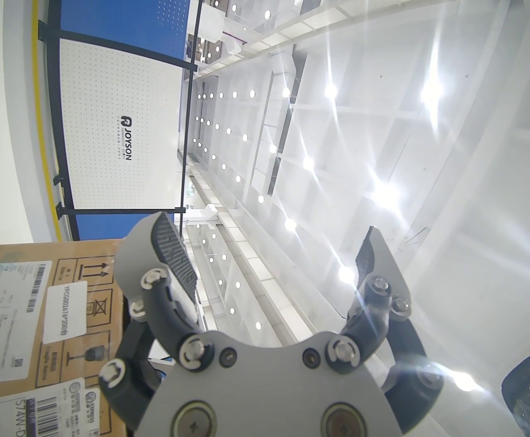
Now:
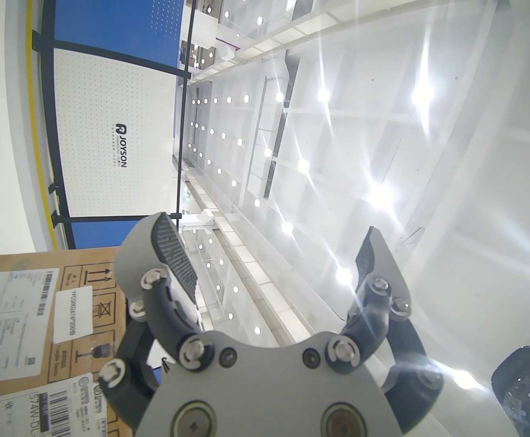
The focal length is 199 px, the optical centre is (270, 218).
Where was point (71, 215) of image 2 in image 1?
[76, 207]
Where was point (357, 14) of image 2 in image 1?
[367, 9]
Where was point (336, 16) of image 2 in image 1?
[345, 10]
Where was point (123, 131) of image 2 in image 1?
[128, 124]
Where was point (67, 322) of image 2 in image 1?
[58, 320]
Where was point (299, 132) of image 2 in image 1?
[305, 128]
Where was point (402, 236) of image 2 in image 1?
[407, 235]
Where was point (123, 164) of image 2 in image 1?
[128, 157]
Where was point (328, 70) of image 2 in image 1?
[337, 66]
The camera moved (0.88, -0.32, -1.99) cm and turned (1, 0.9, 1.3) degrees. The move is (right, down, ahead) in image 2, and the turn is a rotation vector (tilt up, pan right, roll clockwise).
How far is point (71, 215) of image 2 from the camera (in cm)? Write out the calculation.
In image 1: (76, 207)
Lens distortion: too large to triangulate
Depth ≈ 188.4 cm
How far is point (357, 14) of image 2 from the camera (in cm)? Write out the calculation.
In image 1: (367, 9)
Lens distortion: too large to triangulate
Depth ≈ 320.6 cm
